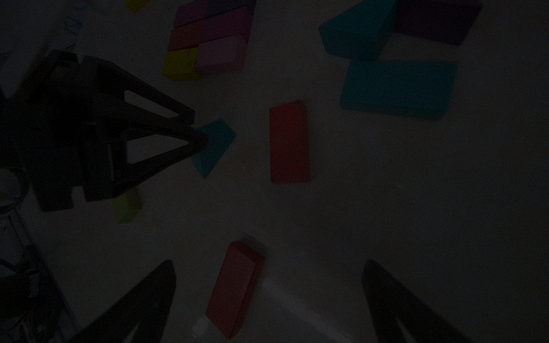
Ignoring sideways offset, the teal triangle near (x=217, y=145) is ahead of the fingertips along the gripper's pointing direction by 114 millimetres.
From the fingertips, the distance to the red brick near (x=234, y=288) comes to 76 millimetres.
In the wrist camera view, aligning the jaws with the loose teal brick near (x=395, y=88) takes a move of 81 millimetres right and 73 millimetres up.
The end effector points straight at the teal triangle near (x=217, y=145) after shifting 52 millimetres left and 19 millimetres up.
